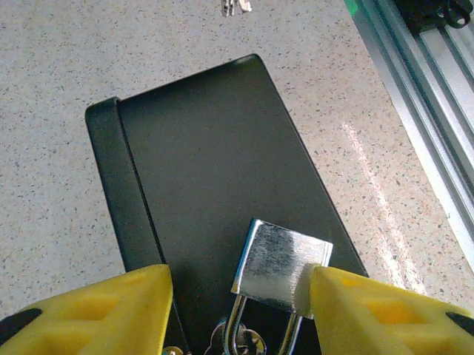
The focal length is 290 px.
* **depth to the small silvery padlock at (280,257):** 9 cm
